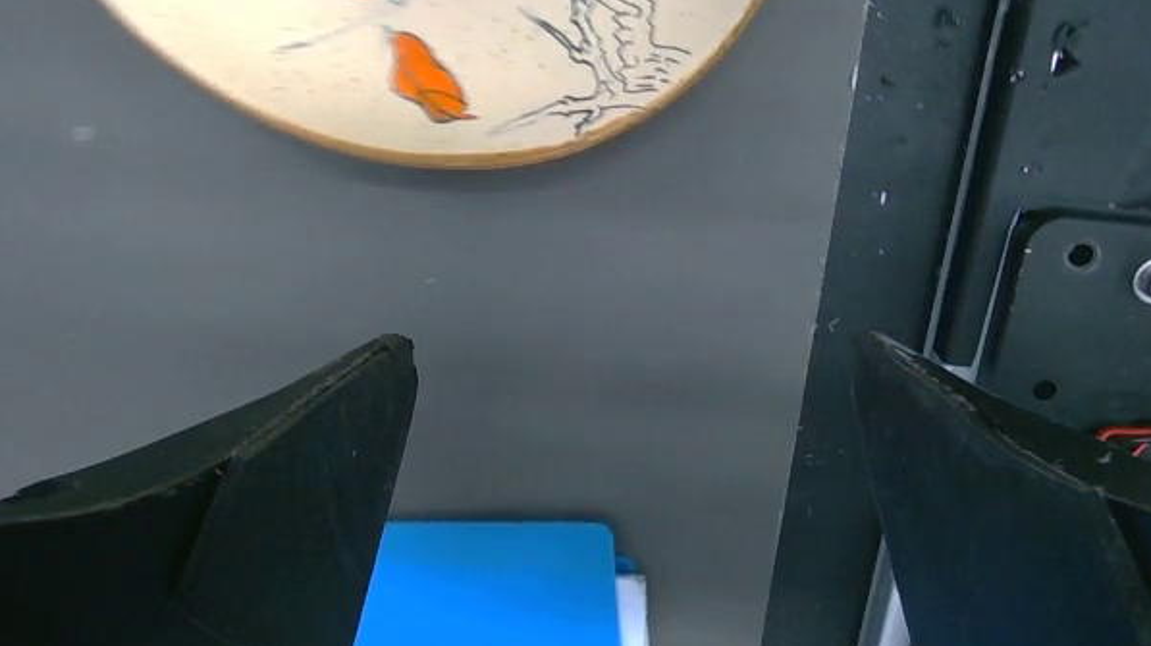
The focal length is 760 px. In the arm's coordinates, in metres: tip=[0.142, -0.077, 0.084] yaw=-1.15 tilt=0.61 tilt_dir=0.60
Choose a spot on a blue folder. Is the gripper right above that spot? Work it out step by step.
Blue folder: pixel (488, 618)
Spot straight below the gripper: (664, 254)
Gap right in the picture: about -0.060 m
Gap up in the picture: about -0.129 m
Picture right, in the arm's axes = (cos(yaw), sin(yaw)) = (cos(-1.15), sin(-1.15)) = (0.408, -0.913)
Picture up, in the arm's axes = (-sin(yaw), cos(yaw)) = (0.913, 0.408)
Move = gap right * picture right + gap up * picture up = -0.060 * (0.408, -0.913) + (-0.129) * (0.913, 0.408) = (-0.142, 0.002) m
New position = tip + move = (0.142, -0.077) + (-0.142, 0.002) = (0.000, -0.075) m
Length of the move = sqrt((-0.142)^2 + 0.002^2) = 0.142 m
Lined up (within 0.02 m)? 0.142 >= 0.02, so no
